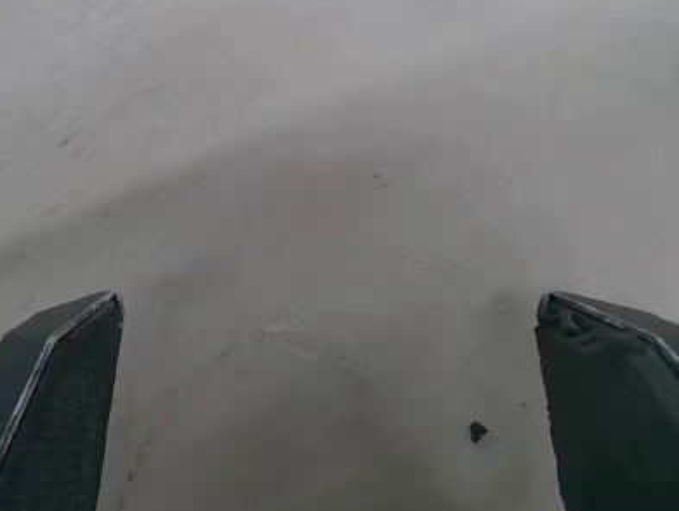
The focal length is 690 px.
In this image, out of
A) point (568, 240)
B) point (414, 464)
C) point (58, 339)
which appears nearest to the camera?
point (58, 339)

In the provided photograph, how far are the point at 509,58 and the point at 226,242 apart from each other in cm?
8.8

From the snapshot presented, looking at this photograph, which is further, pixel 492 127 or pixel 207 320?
pixel 492 127

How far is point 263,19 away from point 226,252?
79 mm

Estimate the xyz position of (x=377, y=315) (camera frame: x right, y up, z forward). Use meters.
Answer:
(0.006, -0.010, 0.120)

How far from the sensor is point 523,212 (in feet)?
0.449

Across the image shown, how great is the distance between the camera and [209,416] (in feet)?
0.349

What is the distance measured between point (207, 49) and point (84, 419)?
0.114 m

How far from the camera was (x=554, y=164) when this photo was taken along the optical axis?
147 mm

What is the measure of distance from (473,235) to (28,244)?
8.6 cm

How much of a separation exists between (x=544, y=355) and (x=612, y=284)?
0.126ft

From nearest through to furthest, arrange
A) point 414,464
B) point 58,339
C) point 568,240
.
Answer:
point 58,339
point 414,464
point 568,240

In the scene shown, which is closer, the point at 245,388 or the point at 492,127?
the point at 245,388

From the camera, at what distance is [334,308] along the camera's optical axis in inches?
4.76

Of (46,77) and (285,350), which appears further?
(46,77)

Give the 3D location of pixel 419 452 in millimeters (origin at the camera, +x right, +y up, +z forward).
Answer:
(12, -30, 105)

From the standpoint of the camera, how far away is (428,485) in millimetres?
101

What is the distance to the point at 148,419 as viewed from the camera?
0.105m

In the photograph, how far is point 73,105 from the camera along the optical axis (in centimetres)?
15.3

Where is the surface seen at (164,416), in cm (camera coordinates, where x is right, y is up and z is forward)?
(-2.8, -2.5, 10.6)

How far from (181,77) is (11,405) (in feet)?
0.374

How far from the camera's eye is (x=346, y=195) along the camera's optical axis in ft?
0.454

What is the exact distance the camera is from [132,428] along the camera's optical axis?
4.07 inches
